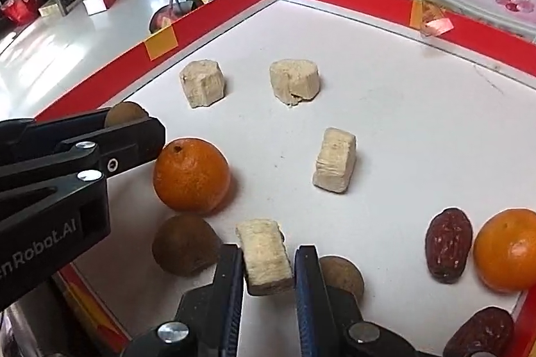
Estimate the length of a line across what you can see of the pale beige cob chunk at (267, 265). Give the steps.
Actual span ≈ 2.4 cm
Endpoints: (257, 219), (273, 293)
Apparent span = √((273 - 257)² + (293 - 219)²) = 76 px
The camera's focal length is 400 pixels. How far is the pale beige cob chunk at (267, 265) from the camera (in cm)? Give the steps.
Depth = focal length · actual span / apparent span = 400 · 2.4 / 76 = 12.6 cm
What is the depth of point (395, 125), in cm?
20.4
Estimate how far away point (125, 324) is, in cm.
14.6
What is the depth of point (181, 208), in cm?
16.5
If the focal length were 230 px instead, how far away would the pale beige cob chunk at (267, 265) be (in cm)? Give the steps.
Depth = focal length · actual span / apparent span = 230 · 2.4 / 76 = 7.3 cm
